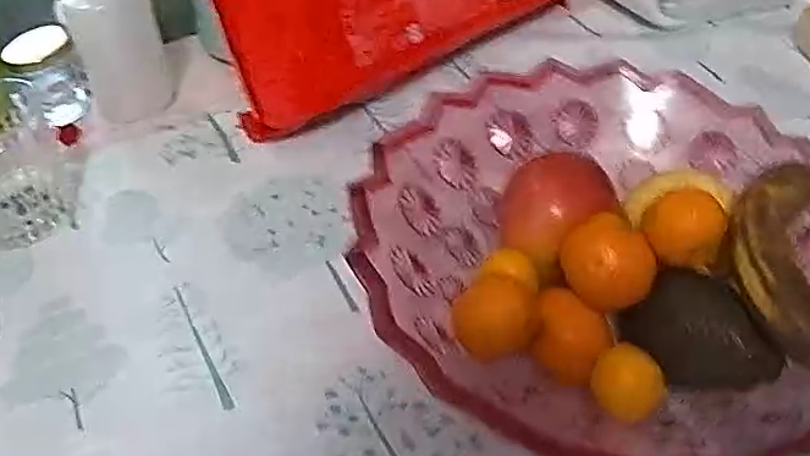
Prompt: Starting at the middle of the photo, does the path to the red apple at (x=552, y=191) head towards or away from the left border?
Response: Away from.

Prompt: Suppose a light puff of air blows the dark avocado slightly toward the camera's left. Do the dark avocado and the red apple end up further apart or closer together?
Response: Closer together.

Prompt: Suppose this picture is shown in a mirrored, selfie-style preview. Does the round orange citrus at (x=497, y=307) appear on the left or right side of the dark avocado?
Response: Right.

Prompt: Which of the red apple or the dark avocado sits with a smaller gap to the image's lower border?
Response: The dark avocado.

